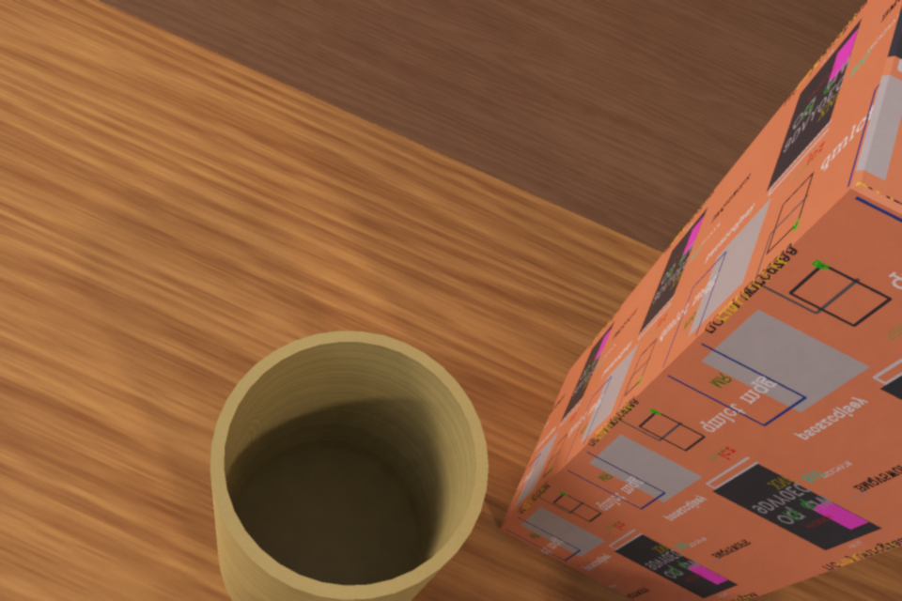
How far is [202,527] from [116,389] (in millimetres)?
55

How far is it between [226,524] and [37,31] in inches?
9.88

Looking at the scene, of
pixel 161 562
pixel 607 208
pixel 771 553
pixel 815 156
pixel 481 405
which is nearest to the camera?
pixel 815 156

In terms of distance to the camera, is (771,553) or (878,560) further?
(878,560)

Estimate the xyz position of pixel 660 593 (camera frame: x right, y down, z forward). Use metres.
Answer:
(0.066, 0.093, 0.285)

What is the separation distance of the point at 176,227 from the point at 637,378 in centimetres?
19.5

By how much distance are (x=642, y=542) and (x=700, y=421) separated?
7.8cm

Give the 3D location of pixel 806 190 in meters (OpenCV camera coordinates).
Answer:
(0.059, -0.018, 0.150)

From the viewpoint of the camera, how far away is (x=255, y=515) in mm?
284

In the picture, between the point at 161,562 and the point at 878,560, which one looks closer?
the point at 161,562

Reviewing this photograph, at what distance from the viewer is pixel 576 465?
0.779 ft

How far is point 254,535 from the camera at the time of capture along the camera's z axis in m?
0.281

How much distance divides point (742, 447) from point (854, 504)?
27 millimetres

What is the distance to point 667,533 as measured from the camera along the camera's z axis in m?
0.247

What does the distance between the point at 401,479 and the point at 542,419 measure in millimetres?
61

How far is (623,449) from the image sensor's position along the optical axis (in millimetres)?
219

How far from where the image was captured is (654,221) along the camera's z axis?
4.217 feet

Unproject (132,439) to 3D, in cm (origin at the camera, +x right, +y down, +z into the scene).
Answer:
(-10.3, 4.5, 29.1)

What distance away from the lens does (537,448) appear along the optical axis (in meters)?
0.310

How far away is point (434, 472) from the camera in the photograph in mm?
260

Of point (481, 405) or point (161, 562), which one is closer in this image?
point (161, 562)

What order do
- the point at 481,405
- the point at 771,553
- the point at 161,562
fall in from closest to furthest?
the point at 771,553 < the point at 161,562 < the point at 481,405

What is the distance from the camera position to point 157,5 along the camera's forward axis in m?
1.283
